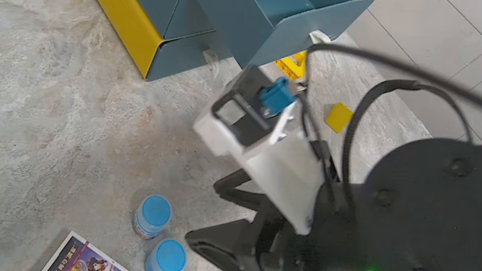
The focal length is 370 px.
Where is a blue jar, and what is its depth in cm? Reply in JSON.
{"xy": [153, 211], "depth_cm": 34.7}
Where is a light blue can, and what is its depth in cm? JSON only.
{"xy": [164, 263], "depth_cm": 32.8}
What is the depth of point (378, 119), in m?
0.657
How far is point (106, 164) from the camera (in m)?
0.389
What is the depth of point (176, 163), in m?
0.425
